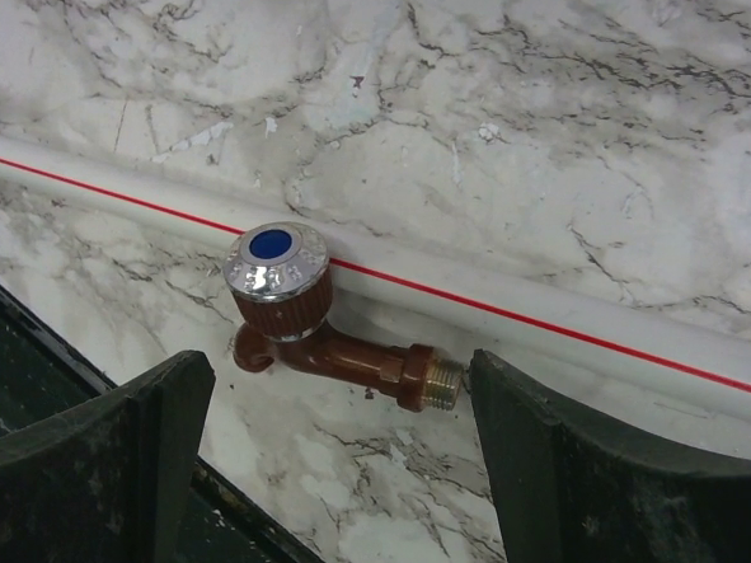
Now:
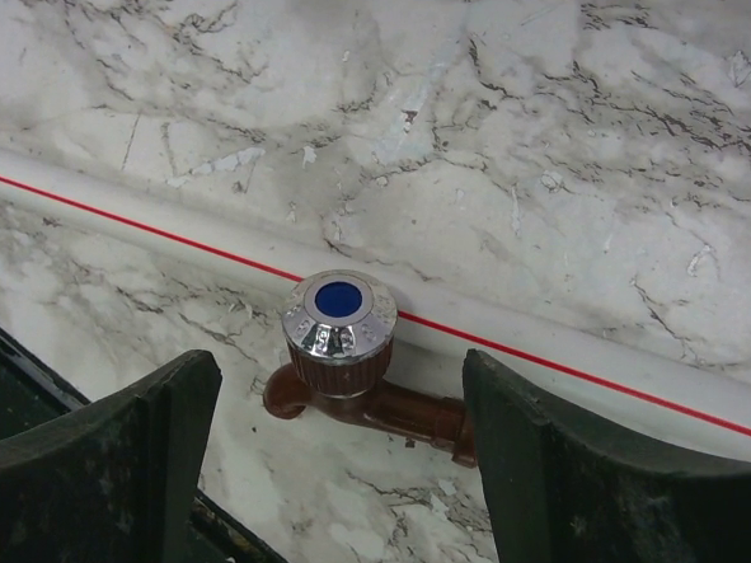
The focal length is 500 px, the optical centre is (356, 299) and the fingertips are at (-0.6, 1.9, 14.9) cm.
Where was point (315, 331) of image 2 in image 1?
[247, 272]
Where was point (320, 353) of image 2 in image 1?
[250, 292]
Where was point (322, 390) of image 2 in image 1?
[265, 333]
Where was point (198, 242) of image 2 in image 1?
[173, 209]
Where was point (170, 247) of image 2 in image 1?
[151, 216]
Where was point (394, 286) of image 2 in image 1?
[341, 240]
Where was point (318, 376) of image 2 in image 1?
[256, 317]
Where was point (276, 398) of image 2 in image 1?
[243, 351]
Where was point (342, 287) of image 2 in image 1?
[275, 234]
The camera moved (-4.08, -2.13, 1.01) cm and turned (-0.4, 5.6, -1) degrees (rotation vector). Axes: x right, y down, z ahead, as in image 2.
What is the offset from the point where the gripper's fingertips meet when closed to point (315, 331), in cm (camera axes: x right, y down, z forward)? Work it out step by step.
In image 1: (247, 272)
Lens distortion: small
Corrected for the turn = (247, 272) rotated by (0.4, -5.6, 1) degrees = (195, 265)
Shift in x = 195 - 315 = -120 px
Pixels from centre = 195 - 356 = -161 px
Depth = (focal length * move right - pixels from centre * move ahead) / shift = (500 * (-4.08) - (-161) * 1.01) / (-120) = (-2040 - (-162.61)) / (-120) = -1877.39 / (-120) = 15.6 cm
Right of the camera = (x - centre x) * depth / focal length = (315 - 356) * 15.6 / 500 = -1.3 cm
Down from the camera = (y - centre y) * depth / focal length = (331 - 299) * 15.6 / 500 = 1.0 cm
Offset = (right, down, depth) - fingertips = (-1.3, 1.0, 15.6) - (-0.6, 1.9, 14.9) = (-0.7, -0.9, 0.7) cm
Between the fingers? maybe
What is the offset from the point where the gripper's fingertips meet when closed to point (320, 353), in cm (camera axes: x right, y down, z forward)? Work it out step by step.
In image 1: (250, 292)
Lens distortion: small
Corrected for the turn = (250, 292) rotated by (0.4, -5.6, 1) degrees = (198, 286)
Shift in x = 198 - 320 = -122 px
Pixels from centre = 198 - 356 = -158 px
Depth = (focal length * move right - pixels from centre * move ahead) / shift = (500 * (-4.08) - (-158) * 1.01) / (-122) = (-2040 - (-159.58)) / (-122) = -1880.42 / (-122) = 15.4 cm
Right of the camera = (x - centre x) * depth / focal length = (320 - 356) * 15.4 / 500 = -1.1 cm
Down from the camera = (y - centre y) * depth / focal length = (353 - 299) * 15.4 / 500 = 1.7 cm
Offset = (right, down, depth) - fingertips = (-1.1, 1.7, 15.4) - (-0.6, 1.9, 14.9) = (-0.5, -0.2, 0.5) cm
Between the fingers? maybe
